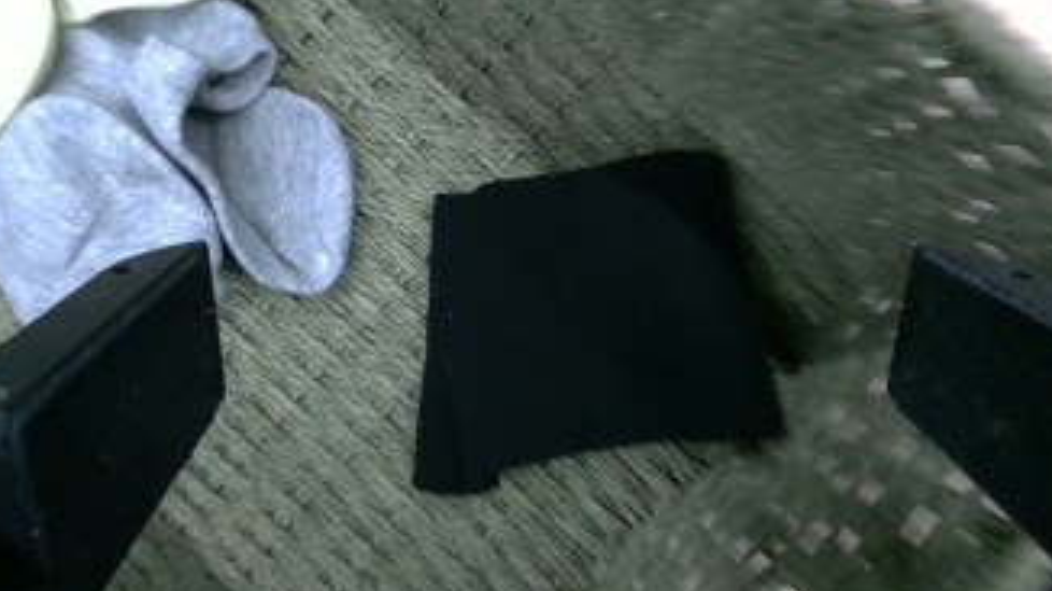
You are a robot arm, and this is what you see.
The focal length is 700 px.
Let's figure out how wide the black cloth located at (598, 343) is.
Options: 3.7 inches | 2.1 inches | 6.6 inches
3.7 inches
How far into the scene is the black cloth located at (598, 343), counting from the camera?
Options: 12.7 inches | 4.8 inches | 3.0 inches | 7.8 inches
7.8 inches
